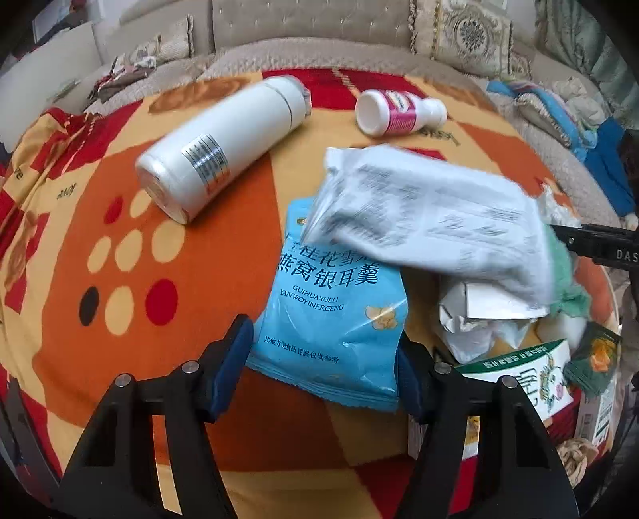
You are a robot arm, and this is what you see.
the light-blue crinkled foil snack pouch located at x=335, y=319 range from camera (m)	0.100
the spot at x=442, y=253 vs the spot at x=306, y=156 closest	spot at x=442, y=253
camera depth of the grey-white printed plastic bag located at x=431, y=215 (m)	0.094
